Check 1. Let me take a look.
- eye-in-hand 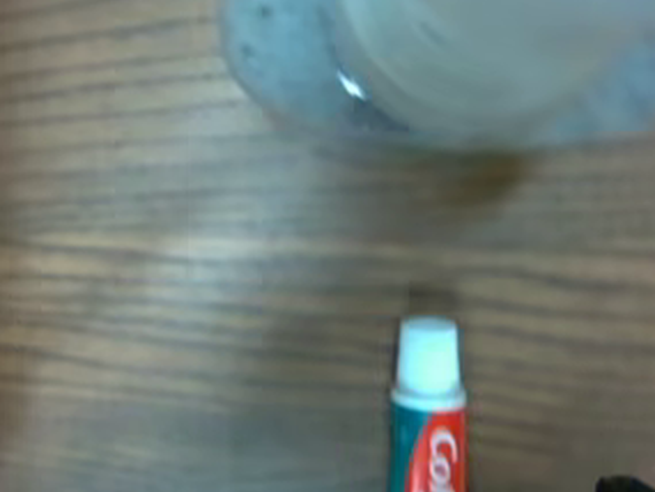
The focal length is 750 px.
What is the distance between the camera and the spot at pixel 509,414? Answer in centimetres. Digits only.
23.2

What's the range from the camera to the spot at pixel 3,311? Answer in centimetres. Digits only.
23.1

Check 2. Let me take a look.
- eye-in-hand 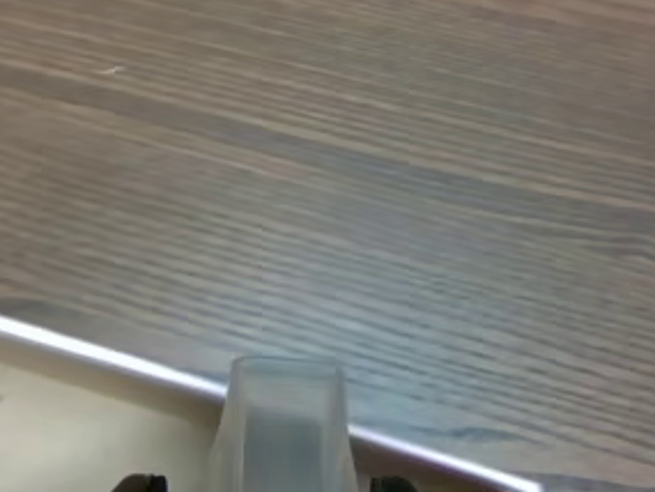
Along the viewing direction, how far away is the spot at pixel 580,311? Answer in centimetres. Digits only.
29.6

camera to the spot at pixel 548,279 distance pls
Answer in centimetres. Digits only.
29.8

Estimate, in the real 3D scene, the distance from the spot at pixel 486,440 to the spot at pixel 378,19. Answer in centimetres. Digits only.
18.0

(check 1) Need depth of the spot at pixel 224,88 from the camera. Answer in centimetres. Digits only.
22.5

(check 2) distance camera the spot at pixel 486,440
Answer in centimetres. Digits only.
27.5

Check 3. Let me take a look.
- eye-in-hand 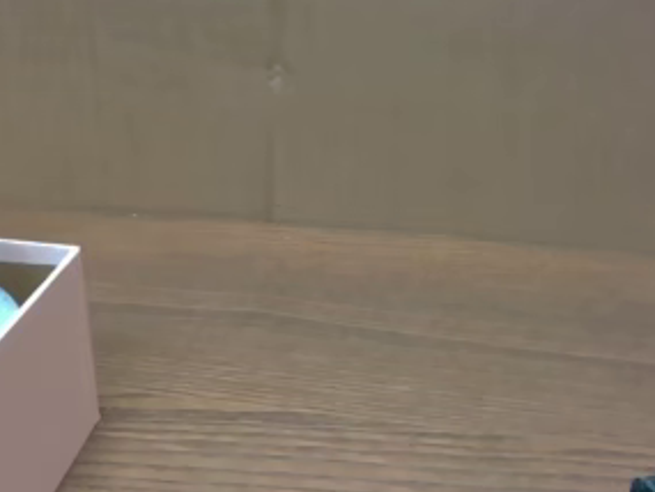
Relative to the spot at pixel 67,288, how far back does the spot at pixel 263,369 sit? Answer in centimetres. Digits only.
11.0

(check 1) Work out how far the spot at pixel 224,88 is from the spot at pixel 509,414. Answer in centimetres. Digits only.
13.2

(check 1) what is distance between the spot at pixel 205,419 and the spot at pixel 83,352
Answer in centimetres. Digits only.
4.4

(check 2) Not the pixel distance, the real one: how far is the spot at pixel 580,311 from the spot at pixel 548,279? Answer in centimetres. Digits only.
1.7

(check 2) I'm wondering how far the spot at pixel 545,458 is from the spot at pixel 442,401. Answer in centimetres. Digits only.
4.1

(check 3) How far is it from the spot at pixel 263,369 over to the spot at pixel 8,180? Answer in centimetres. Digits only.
35.0

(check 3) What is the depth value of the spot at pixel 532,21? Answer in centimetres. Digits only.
54.7

